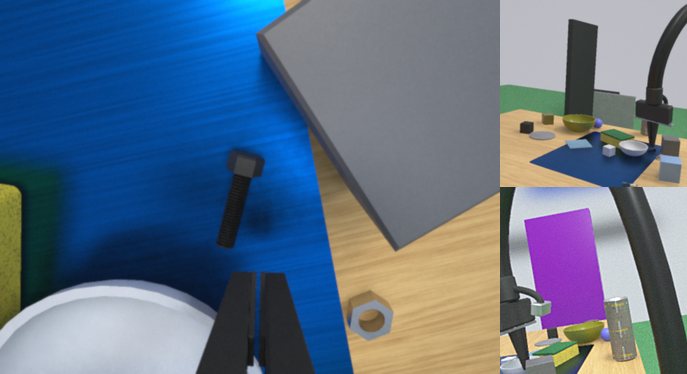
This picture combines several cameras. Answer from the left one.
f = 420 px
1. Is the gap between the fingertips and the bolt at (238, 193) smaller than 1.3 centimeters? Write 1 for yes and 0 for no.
0
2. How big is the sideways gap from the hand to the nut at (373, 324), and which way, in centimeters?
Probably 3.8 centimeters right.
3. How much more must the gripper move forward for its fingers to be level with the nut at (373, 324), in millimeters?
18 millimeters from the fingertips.
